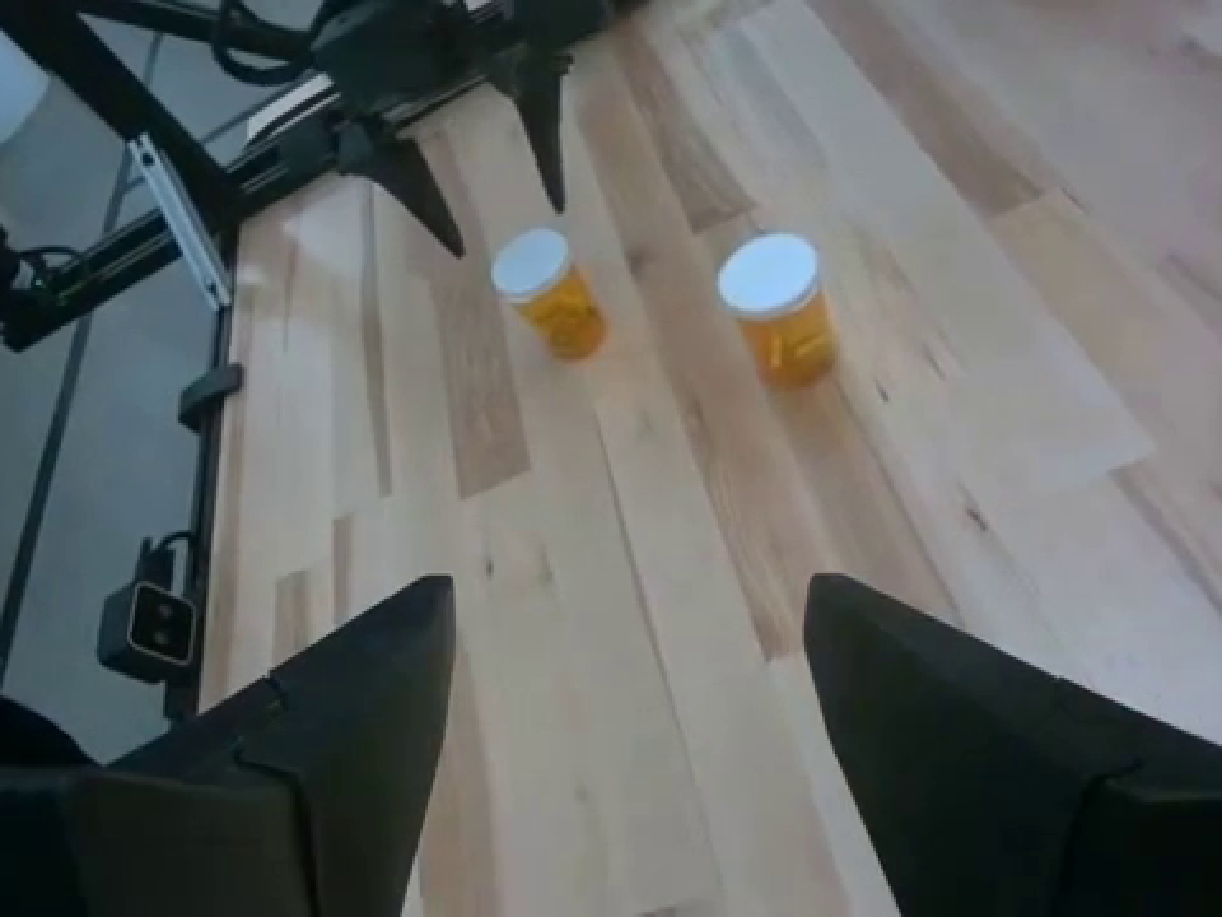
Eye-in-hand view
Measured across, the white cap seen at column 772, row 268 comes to 5cm.
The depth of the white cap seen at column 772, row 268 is 37cm.
